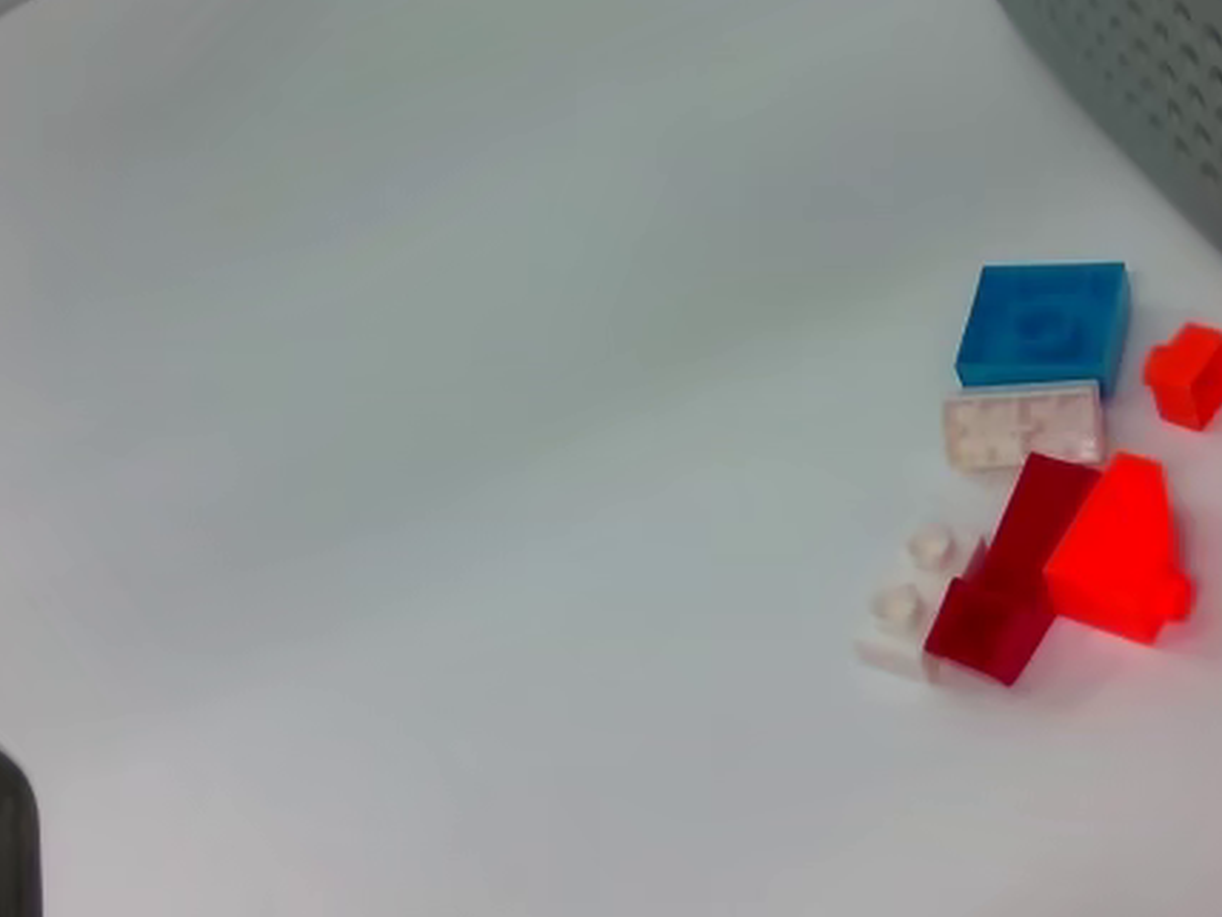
Is the horizontal gap from the bright red block @ (1192, 372) to the left edge bigger than half the image width? Format: JSON
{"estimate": "yes"}

If this photo were flipped top-to-bottom, on which side of centre would the bright red block @ (1192, 372) be: left or right? Format: JSON
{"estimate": "right"}

